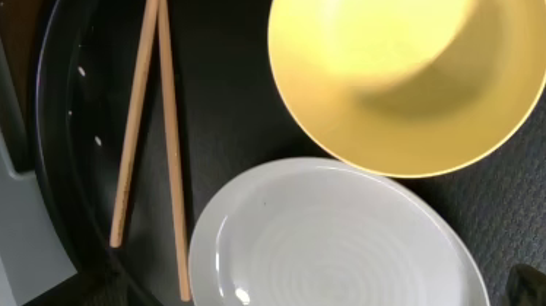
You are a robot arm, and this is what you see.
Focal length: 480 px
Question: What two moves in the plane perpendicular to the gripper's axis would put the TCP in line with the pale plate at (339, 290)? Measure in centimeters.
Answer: right by 1.7 cm; down by 15.1 cm

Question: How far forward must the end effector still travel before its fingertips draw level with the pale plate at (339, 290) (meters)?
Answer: around 0.150 m

